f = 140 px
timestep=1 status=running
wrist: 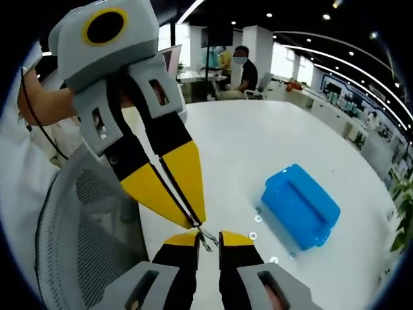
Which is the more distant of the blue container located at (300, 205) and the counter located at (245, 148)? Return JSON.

{"result": "counter"}

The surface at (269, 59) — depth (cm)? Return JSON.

{"result_cm": 296.7}

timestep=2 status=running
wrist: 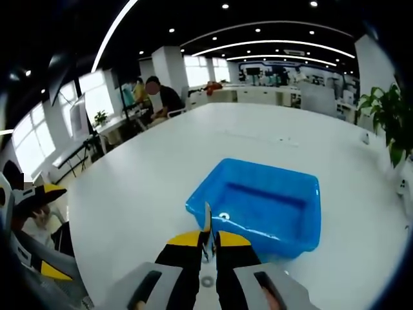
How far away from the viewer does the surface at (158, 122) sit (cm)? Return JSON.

{"result_cm": 176.0}

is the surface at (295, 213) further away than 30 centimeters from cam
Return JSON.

{"result": false}

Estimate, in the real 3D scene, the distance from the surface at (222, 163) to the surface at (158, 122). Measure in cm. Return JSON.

{"result_cm": 179.1}

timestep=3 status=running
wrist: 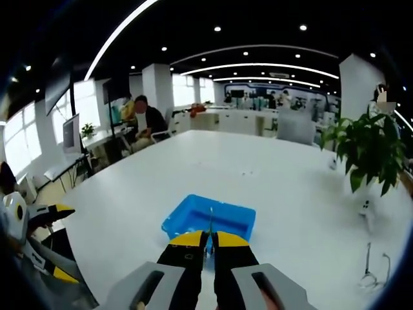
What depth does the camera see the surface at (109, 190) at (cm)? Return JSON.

{"result_cm": 43.7}

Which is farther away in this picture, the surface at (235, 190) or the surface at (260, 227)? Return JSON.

{"result": "surface at (235, 190)"}

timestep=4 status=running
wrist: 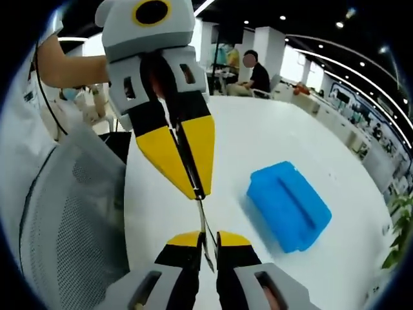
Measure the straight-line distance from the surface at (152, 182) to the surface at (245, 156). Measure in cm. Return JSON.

{"result_cm": 23.8}

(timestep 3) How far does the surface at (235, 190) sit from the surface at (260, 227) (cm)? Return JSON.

{"result_cm": 15.7}

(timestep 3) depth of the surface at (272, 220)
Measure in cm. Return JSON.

{"result_cm": 29.8}

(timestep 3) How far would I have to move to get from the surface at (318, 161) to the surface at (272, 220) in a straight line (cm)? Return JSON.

{"result_cm": 52.4}

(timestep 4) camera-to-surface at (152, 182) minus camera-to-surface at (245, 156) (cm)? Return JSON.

{"result_cm": -8.4}

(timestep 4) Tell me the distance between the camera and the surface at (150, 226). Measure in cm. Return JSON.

{"result_cm": 20.1}

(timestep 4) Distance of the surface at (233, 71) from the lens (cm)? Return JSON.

{"result_cm": 201.4}

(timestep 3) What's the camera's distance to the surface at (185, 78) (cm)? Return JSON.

{"result_cm": 508.1}

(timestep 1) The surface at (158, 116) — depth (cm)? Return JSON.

{"result_cm": 7.3}

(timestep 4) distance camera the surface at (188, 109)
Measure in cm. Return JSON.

{"result_cm": 7.9}

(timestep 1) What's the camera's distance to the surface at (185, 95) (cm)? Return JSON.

{"result_cm": 264.7}

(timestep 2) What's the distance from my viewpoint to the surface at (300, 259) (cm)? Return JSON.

{"result_cm": 11.5}

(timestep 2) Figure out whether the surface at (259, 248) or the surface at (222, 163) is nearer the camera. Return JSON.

{"result": "surface at (259, 248)"}

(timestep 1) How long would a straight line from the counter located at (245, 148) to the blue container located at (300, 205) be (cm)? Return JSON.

{"result_cm": 22.7}

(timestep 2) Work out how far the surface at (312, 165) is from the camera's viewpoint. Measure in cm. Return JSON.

{"result_cm": 26.1}

